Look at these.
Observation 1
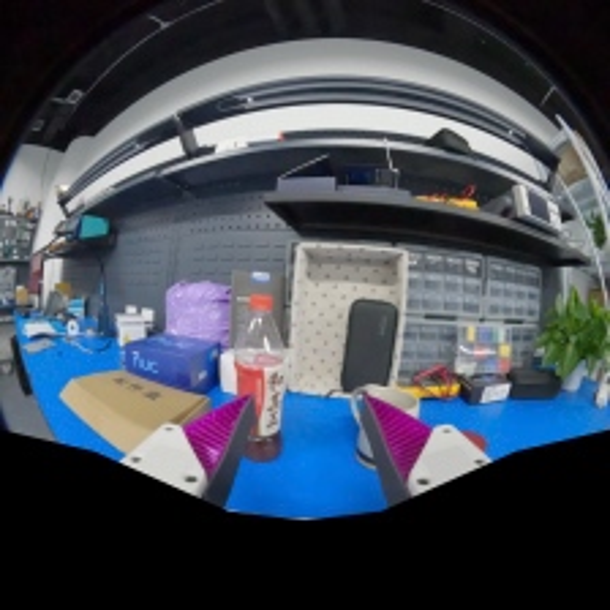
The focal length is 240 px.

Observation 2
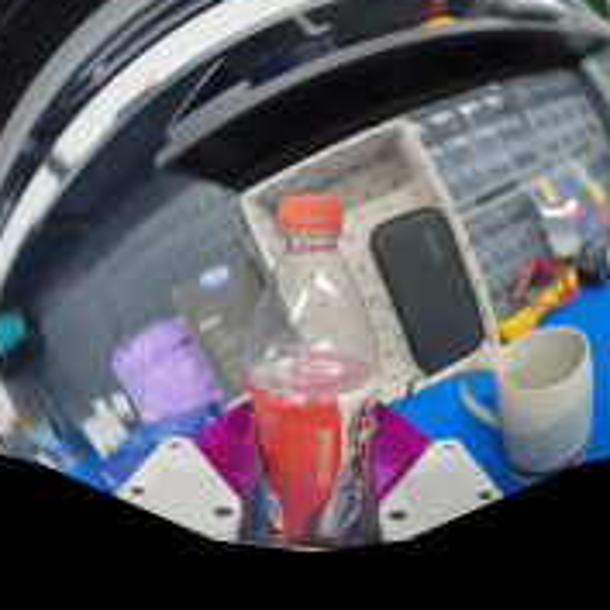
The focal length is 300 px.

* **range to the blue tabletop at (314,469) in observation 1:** 26.5 cm
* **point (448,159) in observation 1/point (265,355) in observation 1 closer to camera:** Point (265,355) in observation 1
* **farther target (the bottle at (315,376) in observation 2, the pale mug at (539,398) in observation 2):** The pale mug
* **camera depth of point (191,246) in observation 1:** 89.3 cm
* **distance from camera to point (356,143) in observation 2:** 33.7 cm
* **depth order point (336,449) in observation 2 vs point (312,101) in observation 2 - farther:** Point (312,101) in observation 2
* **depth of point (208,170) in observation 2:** 45.1 cm
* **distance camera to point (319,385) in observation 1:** 56.4 cm
